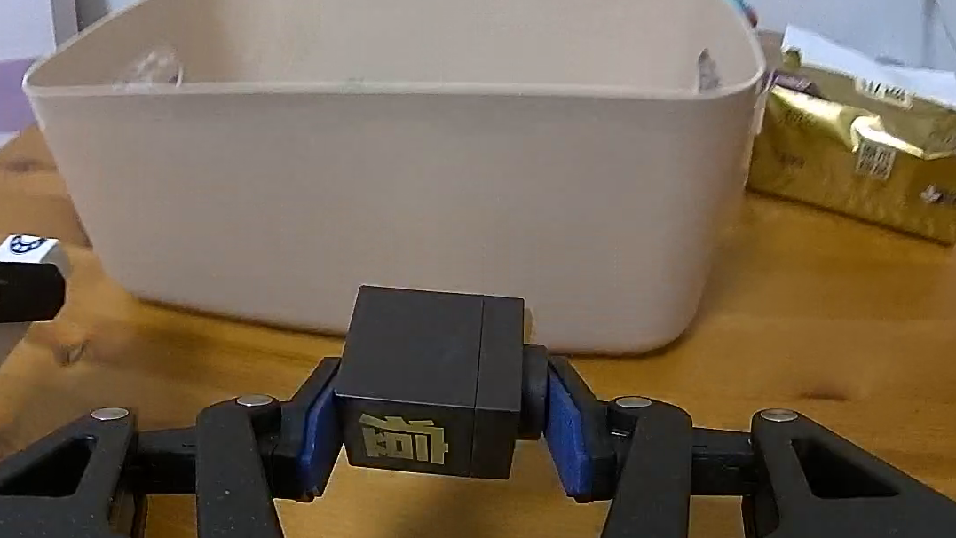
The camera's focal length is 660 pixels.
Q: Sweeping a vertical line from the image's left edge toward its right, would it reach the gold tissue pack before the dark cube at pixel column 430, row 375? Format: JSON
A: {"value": "no"}
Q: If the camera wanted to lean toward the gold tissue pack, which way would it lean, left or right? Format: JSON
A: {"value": "right"}
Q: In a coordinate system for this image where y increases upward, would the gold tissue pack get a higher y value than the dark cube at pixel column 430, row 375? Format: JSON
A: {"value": "yes"}
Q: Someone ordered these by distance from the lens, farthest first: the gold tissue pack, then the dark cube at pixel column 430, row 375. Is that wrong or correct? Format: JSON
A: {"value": "correct"}
